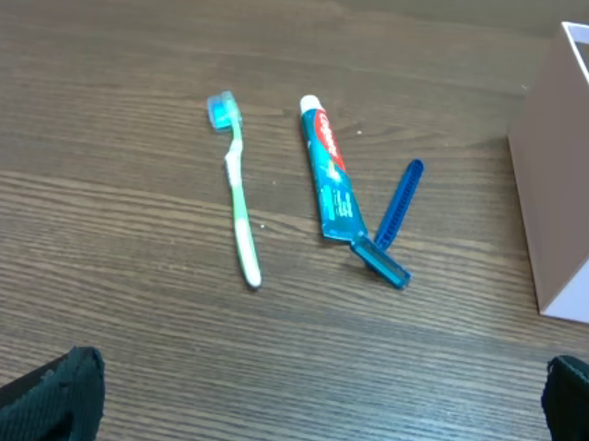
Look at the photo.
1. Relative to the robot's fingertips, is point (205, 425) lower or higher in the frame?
lower
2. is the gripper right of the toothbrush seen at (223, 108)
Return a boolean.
true
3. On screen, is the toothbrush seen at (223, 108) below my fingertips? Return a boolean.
false
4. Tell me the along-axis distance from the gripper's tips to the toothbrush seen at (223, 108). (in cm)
29.8
